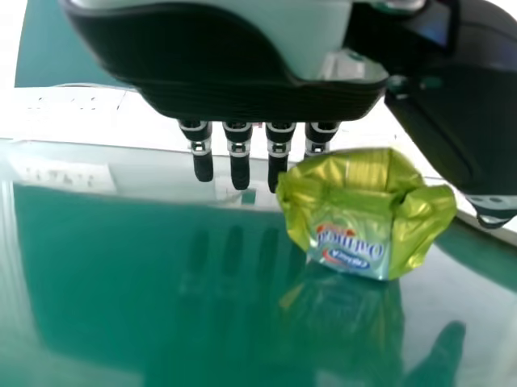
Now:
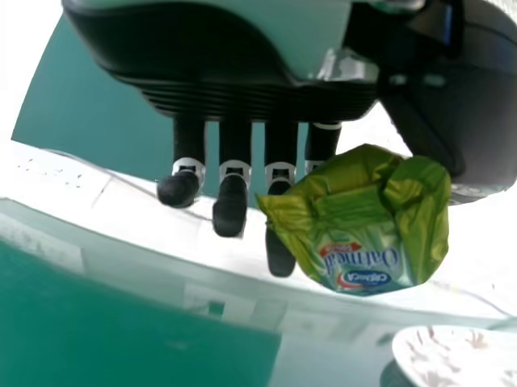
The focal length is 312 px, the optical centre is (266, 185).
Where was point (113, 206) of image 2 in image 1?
[132, 119]
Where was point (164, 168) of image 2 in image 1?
hidden
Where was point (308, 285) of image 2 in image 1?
hidden
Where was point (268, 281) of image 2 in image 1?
[297, 162]
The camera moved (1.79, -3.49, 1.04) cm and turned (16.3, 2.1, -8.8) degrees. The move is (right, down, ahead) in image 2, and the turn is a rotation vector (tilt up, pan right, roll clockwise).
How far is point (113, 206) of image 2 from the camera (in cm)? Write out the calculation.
In image 1: (132, 119)
Lens distortion: too large to triangulate
Estimated depth ≈ 40.7 cm
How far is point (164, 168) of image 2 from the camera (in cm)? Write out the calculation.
In image 1: hidden, so can't triangulate
Estimated depth ≈ 46.8 cm
